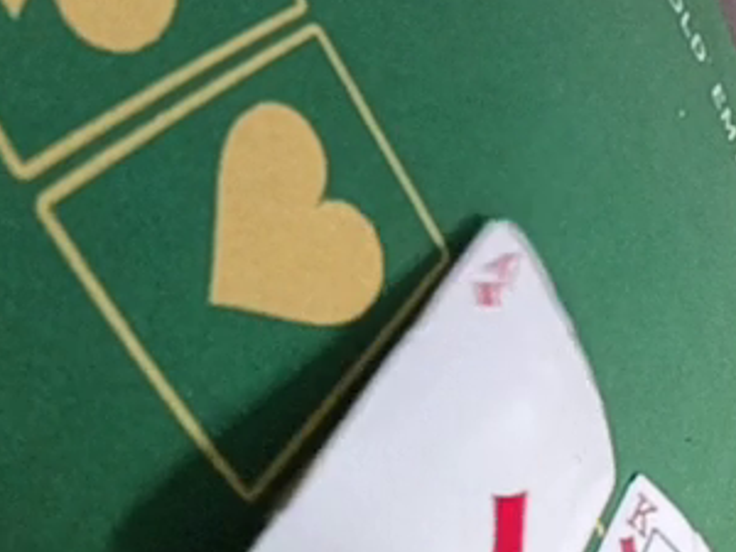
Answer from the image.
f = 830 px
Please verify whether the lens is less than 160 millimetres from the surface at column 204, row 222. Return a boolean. True
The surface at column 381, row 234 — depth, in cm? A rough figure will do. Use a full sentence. The range from the camera to the surface at column 381, row 234 is 12 centimetres.
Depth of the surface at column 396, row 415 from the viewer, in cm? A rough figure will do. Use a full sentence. The estimated depth of the surface at column 396, row 415 from the camera is 11 centimetres.
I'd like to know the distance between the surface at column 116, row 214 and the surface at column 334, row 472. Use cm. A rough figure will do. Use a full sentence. A straight line from the surface at column 116, row 214 to the surface at column 334, row 472 would be 4 centimetres long.
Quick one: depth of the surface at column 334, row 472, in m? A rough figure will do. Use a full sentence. The distance from the camera to the surface at column 334, row 472 is 0.10 metres.
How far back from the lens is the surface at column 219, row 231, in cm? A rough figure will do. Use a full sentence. In camera coordinates, the surface at column 219, row 231 has a depth of 10 centimetres.
